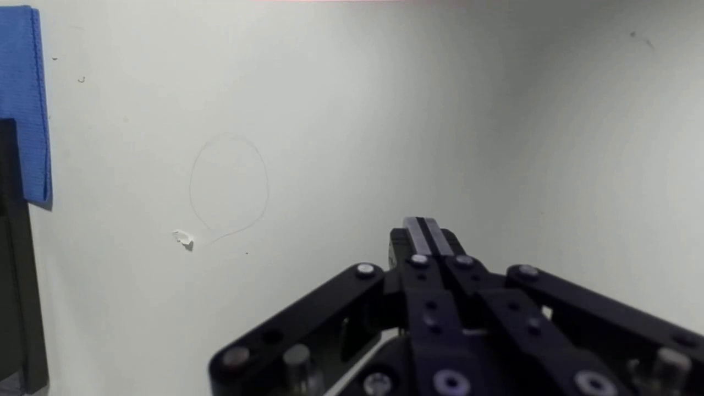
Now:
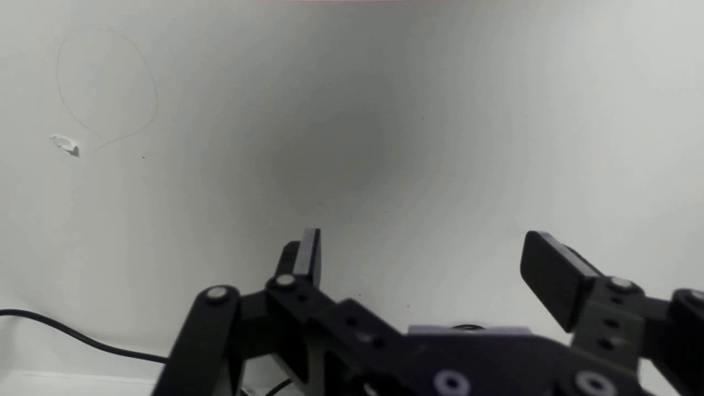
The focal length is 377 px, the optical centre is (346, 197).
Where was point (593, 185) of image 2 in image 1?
out of view
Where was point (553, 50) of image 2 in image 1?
[701, 138]
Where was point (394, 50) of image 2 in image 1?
[502, 145]
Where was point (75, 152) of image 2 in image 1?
[189, 246]
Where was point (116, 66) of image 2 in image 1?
[239, 168]
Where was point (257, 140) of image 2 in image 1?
[356, 238]
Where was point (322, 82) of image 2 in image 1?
[425, 179]
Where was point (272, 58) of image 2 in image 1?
[377, 157]
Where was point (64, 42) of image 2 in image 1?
[202, 149]
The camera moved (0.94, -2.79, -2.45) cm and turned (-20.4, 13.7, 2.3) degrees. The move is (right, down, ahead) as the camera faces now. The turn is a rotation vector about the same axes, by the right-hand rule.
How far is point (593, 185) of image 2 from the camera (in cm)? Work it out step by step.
In image 1: out of view, so can't triangulate
Depth by eye ≈ 35.5 cm
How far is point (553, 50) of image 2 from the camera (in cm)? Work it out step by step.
In image 1: (701, 138)
Lens distortion: small
Without the rotation = (701, 138) rotated by (20.4, -13.7, -2.3) degrees = (585, -2)
Shift in y = -2 - 50 = -52 px
Pixels from centre = -2 - 197 = -199 px
Depth = (focal length * move down - pixels from centre * move ahead) / shift = (377 * (-2.79) - (-199) * (-2.45)) / (-52) = (-1051.83 - 487.55) / (-52) = -1539.38 / (-52) = 29.6 cm
